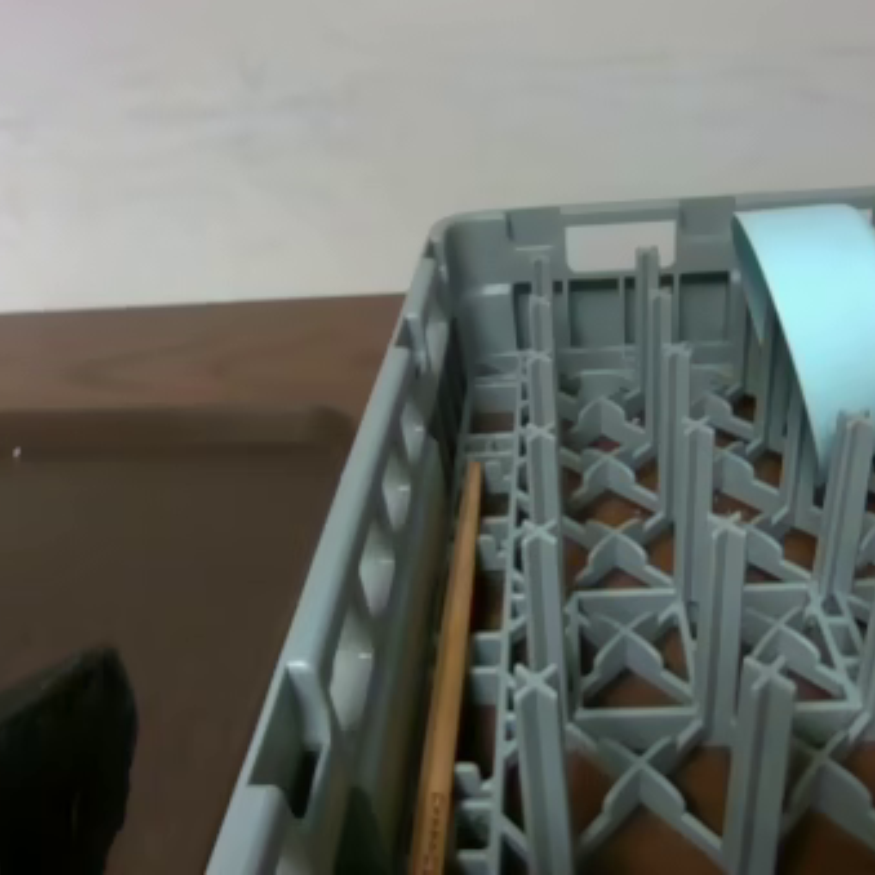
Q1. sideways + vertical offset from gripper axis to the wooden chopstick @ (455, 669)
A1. left 0.026 meters / down 0.131 meters

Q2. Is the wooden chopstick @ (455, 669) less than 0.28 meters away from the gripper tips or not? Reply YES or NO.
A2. YES

